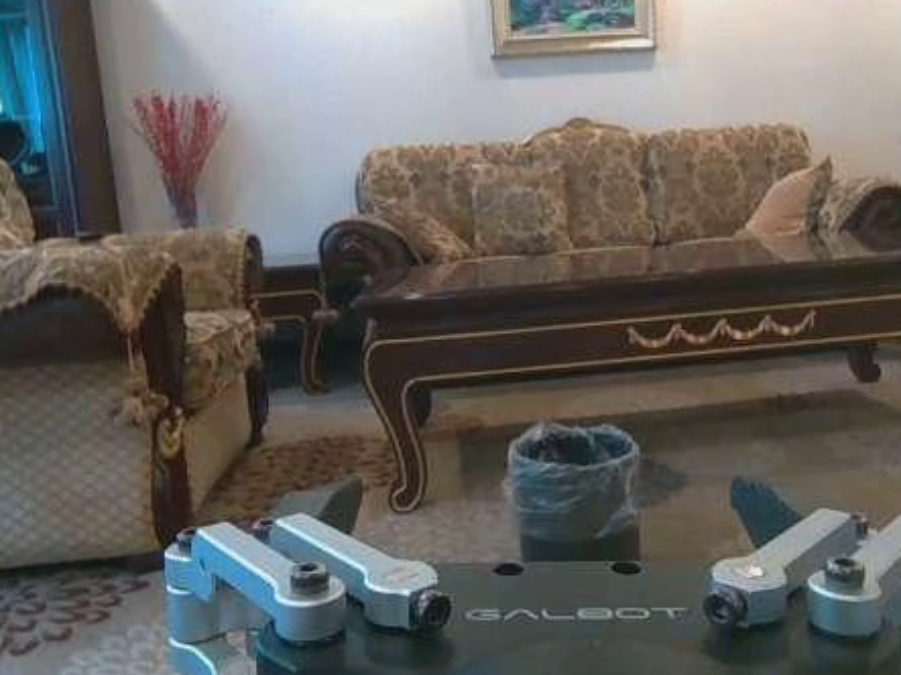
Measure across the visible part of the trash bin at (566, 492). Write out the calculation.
Physical size: about 21.7 cm
Endpoints: (507, 492), (633, 492)
Size in pixels = 633 - 507 = 126 px
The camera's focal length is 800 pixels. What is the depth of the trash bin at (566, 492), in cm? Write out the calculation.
Distance = focal length * physical size / size in pixels = 800 * 21.7 / 126 = 137.8 cm
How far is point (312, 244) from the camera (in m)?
3.834
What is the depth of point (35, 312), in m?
1.406
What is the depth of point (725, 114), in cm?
395.9
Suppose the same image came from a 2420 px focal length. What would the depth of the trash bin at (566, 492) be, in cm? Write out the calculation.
Distance = focal length * physical size / size in pixels = 2420 * 21.7 / 126 = 416.8 cm
